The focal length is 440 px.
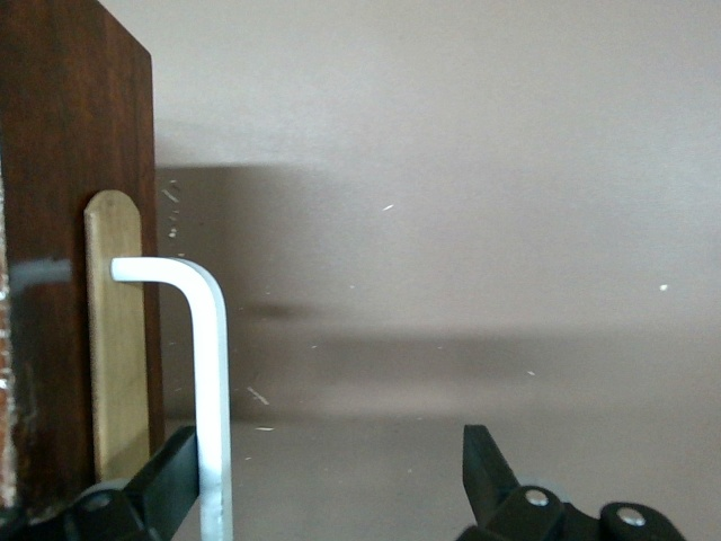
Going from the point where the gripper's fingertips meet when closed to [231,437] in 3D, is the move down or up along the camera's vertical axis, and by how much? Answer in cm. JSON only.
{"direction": "down", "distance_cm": 4.7}

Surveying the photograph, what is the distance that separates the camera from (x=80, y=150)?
5.22 inches

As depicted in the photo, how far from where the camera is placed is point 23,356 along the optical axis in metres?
0.11

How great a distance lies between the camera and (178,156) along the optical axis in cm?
27.9

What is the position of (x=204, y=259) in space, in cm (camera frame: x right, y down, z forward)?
(-10.4, -1.0, 28.3)

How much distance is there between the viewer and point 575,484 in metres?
0.29

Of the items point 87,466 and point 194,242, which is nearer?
point 87,466

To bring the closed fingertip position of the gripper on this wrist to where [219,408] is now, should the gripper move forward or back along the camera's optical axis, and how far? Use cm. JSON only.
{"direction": "back", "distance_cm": 3.1}

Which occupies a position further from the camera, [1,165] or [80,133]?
[80,133]

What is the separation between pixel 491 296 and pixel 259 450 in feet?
0.61

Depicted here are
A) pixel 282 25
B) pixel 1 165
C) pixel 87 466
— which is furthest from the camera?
pixel 282 25

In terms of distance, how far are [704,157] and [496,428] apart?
220 mm

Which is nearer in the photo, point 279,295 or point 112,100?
point 112,100

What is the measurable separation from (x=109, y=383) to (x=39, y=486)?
0.03m

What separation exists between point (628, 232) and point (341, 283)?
7.41 inches

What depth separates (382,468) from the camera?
29.2 cm

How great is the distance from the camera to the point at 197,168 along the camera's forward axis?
279 mm

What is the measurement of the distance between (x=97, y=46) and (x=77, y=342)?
0.10m

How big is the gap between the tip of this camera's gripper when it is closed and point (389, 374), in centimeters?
12.7

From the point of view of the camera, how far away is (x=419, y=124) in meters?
0.28

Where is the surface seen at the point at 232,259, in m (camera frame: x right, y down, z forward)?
(-0.085, -0.010, 0.283)

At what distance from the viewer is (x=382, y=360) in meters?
0.29

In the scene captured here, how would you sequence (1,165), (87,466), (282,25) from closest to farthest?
(1,165) < (87,466) < (282,25)

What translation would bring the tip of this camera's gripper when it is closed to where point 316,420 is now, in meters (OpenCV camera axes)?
(-0.022, 0.035, 0.126)

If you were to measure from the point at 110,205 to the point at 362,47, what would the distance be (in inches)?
7.78

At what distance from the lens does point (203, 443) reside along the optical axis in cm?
13.6

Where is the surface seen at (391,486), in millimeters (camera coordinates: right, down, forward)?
(18, 142, 293)
